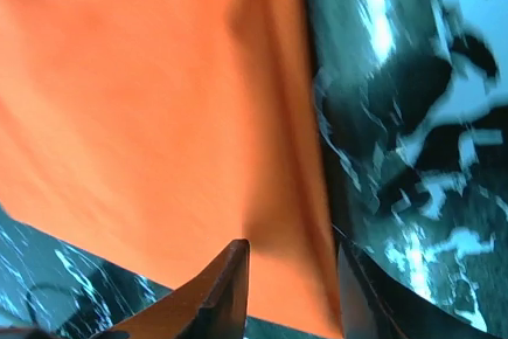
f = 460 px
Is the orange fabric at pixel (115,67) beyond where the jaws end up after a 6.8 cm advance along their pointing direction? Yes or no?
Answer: No.
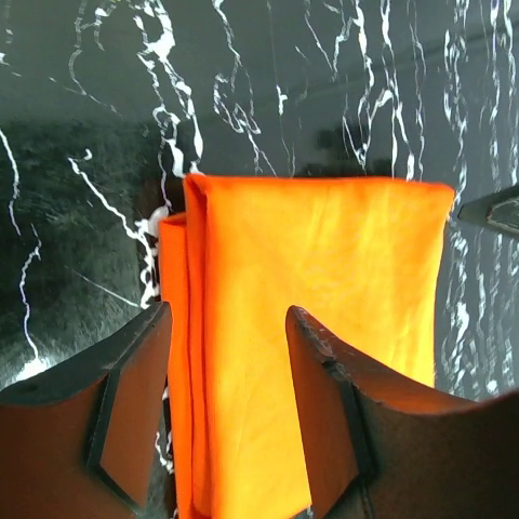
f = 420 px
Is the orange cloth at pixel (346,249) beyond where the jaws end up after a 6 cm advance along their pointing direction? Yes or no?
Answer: Yes.
